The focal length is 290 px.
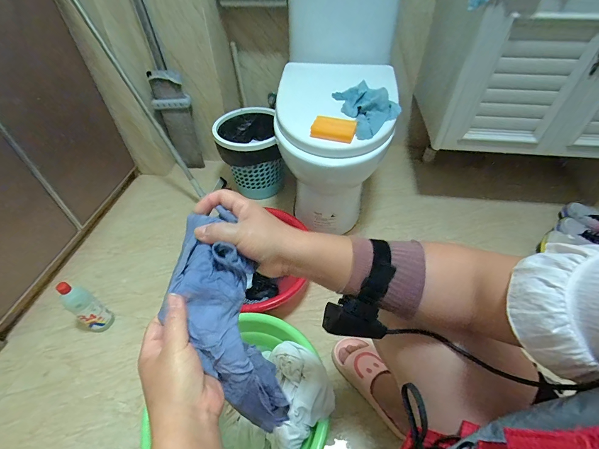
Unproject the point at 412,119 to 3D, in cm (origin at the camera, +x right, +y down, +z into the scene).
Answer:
(48.7, -45.3, 126.5)

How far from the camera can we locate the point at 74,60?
95.0 centimetres

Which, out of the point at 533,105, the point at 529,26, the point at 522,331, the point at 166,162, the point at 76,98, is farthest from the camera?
the point at 166,162

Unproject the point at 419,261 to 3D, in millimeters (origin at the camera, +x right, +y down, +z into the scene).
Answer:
(132, 40, 325)

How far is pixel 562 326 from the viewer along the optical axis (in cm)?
23.6

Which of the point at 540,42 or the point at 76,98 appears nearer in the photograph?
the point at 540,42

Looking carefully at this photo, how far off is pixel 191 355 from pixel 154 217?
0.96m

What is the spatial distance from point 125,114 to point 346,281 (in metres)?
1.13

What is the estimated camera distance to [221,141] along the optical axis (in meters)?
0.97

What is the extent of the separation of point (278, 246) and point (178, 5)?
3.324 feet

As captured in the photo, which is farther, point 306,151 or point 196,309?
point 306,151

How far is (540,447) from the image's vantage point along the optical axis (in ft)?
0.68

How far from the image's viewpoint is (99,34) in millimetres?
847

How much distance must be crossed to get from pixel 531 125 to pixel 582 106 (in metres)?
0.12

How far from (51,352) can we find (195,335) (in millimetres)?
759

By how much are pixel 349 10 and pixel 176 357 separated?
108.0 cm

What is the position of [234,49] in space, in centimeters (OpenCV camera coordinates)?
(-25.6, -69.3, 116.9)

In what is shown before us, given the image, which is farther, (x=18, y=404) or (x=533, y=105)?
(x=533, y=105)

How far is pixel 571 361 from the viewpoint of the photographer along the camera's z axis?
0.24 meters

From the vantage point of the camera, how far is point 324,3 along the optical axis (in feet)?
3.03

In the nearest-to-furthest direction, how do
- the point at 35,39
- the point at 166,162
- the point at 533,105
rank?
the point at 533,105 → the point at 35,39 → the point at 166,162

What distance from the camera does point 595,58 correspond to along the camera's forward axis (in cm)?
69.4

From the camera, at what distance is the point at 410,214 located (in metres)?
1.06
